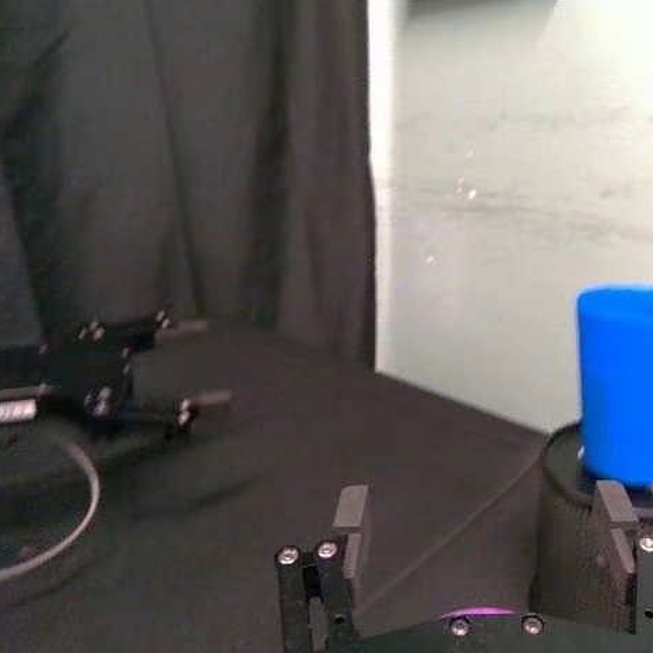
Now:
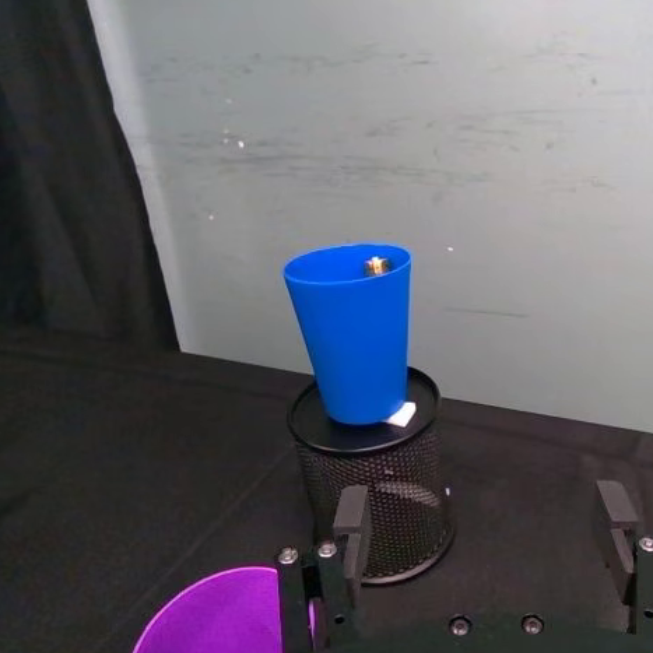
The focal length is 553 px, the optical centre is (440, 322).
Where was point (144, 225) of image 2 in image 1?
[372, 259]
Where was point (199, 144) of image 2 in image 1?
[433, 191]
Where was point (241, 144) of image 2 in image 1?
[472, 194]
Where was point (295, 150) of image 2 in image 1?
[524, 204]
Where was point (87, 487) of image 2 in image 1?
[310, 484]
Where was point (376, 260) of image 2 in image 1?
out of view
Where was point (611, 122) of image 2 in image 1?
out of view
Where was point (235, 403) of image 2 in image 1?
[445, 436]
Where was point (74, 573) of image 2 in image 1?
hidden
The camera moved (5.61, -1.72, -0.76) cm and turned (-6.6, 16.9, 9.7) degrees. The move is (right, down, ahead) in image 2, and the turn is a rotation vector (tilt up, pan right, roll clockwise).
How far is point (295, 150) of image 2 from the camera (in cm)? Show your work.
Match in image 1: (524, 204)
Lens distortion: small
Corrected for the turn = (524, 204) rotated by (6.6, -16.9, -9.7) degrees = (333, 136)
Parallax in x = 333 - 295 = 38 px
Pixels from centre = 333 - 440 = -107 px
Depth = (focal length * move right - pixels from centre * move ahead) / parallax = (553 * 5.61 - (-107) * (-0.76)) / 38 = (3102.33 - 81.32) / 38 = 3021.01 / 38 = 79.5 cm
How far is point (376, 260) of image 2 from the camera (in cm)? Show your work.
Match in image 1: out of view, so can't triangulate
Depth by eye ~ 28.4 cm
